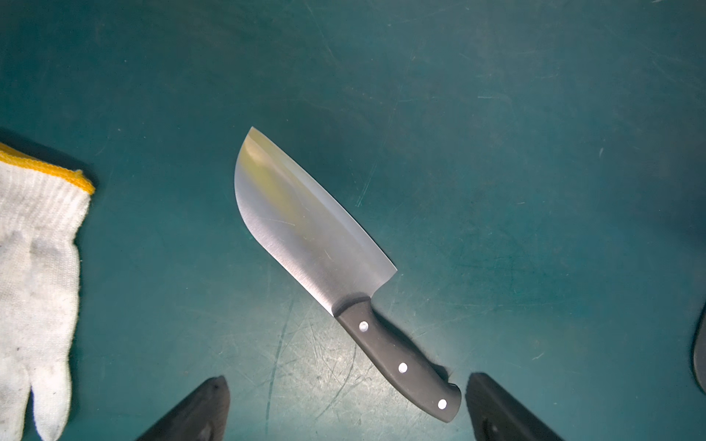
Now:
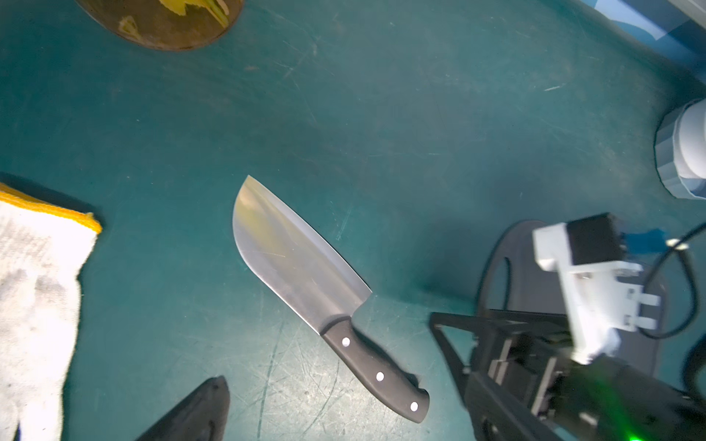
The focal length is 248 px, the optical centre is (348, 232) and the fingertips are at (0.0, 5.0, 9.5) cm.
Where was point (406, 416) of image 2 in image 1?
[432, 413]
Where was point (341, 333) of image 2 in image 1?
[358, 316]
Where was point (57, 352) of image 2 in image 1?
[60, 318]
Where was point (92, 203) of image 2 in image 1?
[83, 159]
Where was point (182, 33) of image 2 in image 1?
out of view
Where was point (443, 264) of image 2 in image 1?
[488, 240]
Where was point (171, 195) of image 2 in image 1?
[167, 151]
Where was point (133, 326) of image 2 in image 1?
[134, 296]
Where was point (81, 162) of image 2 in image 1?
[68, 113]
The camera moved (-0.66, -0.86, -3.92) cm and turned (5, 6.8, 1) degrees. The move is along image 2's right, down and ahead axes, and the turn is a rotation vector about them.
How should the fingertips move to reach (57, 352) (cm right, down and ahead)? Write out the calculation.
Same point in image 1: (60, 318)
Lens distortion: small
With the camera's turn undone = (60, 318) rotated by (-5, -6.8, -1) degrees = (-33, 367)
Disparity in x = -33 - 57 = -90 px
Pixels from centre = -33 - 348 = -381 px
Depth = (focal length * move right - pixels from centre * move ahead) / disparity = (248 * (-0.66) - (-381) * (-3.92)) / (-90) = (-163.68 - 1493.52) / (-90) = -1657.2 / (-90) = 18.4 cm
Right of the camera ≈ -21.8 cm
Down from the camera ≈ 8.3 cm
Offset = (right, down, depth) - fingertips = (-21.8, 8.3, 18.4) - (0.0, 5.0, 9.5) = (-21.8, 3.3, 8.9) cm
Between the fingers? no
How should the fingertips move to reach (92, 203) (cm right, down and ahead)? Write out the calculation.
Same point in image 1: (83, 159)
Lens distortion: small
With the camera's turn undone = (83, 159) rotated by (-5, -6.8, -1) degrees = (17, 178)
Disparity in x = 17 - 92 = -75 px
Pixels from centre = 17 - 348 = -331 px
Depth = (focal length * move right - pixels from centre * move ahead) / disparity = (248 * (-0.66) - (-331) * (-3.92)) / (-75) = (-163.68 - 1297.52) / (-75) = -1461.2 / (-75) = 19.5 cm
Right of the camera = (x - centre x) * depth / focal length = (92 - 348) * 19.5 / 248 = -20.1 cm
Down from the camera = (y - centre y) * depth / focal length = (203 - 232) * 19.5 / 248 = -2.3 cm
Offset = (right, down, depth) - fingertips = (-20.1, -2.3, 19.5) - (0.0, 5.0, 9.5) = (-20.1, -7.3, 10.0) cm
Between the fingers? no
